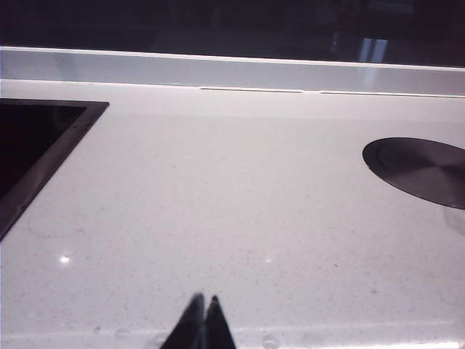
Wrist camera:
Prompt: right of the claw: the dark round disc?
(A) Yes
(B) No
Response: A

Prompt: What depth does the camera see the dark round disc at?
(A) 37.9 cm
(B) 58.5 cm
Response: A

